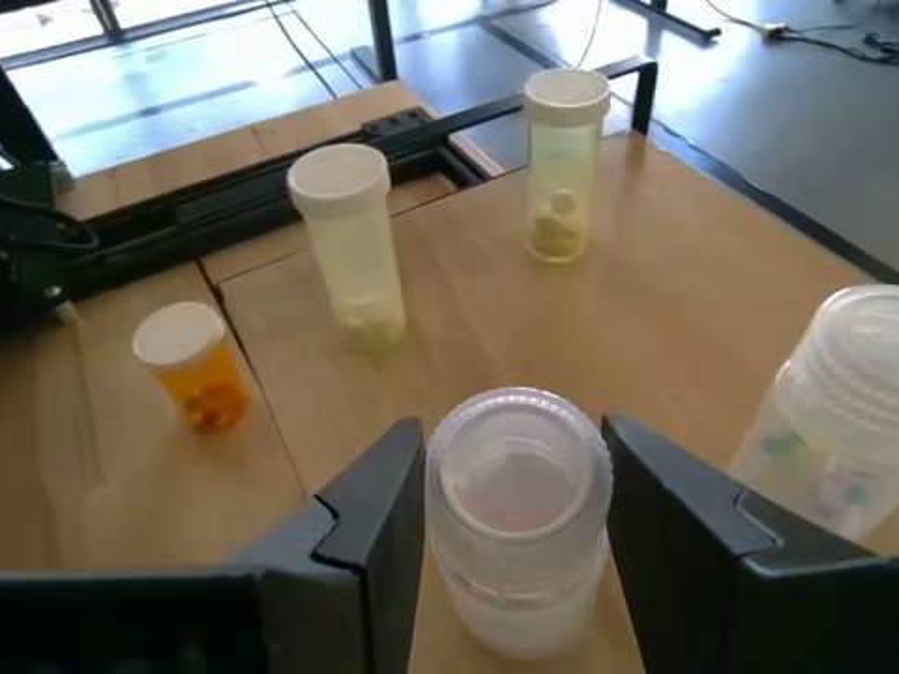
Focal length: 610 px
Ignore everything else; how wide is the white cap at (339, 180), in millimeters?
Roughly 26 millimeters.

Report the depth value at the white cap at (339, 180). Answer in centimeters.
15.9 centimeters or so.

